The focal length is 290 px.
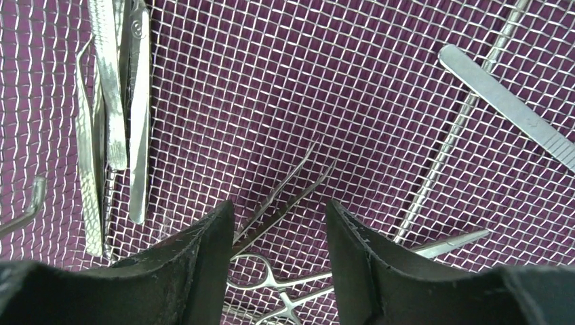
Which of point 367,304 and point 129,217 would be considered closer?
point 367,304

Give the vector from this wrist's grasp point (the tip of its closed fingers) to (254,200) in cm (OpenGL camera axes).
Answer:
(-1.4, 0.1, -0.7)

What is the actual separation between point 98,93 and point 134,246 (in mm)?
86

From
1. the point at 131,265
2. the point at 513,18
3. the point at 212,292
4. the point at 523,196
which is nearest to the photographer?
the point at 131,265

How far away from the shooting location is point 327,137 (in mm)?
144

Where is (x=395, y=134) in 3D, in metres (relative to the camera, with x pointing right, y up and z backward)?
(0.052, 0.015, -0.142)

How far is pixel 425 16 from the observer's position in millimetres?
125

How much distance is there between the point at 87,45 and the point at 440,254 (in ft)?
0.68

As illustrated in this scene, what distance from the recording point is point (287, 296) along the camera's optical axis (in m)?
0.17

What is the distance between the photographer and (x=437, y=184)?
0.15 m

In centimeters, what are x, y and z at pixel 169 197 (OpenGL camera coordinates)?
(-6.3, -1.8, -15.7)

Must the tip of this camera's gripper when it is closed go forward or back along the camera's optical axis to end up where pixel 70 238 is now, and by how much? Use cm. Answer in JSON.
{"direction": "forward", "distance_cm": 2.0}

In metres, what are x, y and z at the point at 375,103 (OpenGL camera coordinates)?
(0.042, 0.029, -0.138)

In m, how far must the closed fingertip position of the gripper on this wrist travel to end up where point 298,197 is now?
0.01

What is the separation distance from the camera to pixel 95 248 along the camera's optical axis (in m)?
0.17

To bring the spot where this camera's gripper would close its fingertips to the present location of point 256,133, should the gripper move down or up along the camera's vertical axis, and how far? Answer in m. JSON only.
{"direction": "up", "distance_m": 0.036}

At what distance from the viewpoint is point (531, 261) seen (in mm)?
157

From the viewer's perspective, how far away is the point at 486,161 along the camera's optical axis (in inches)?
5.64

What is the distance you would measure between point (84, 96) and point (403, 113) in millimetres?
155

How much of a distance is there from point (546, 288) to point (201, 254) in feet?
0.25

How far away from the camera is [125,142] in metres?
0.15

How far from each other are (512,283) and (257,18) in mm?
129

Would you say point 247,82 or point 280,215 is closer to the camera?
point 247,82

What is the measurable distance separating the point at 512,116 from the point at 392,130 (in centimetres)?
5.3

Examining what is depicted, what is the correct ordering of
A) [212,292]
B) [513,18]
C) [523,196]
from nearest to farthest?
[212,292] < [513,18] < [523,196]

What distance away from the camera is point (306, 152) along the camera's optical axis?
0.14 meters

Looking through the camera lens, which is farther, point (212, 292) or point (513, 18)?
point (513, 18)
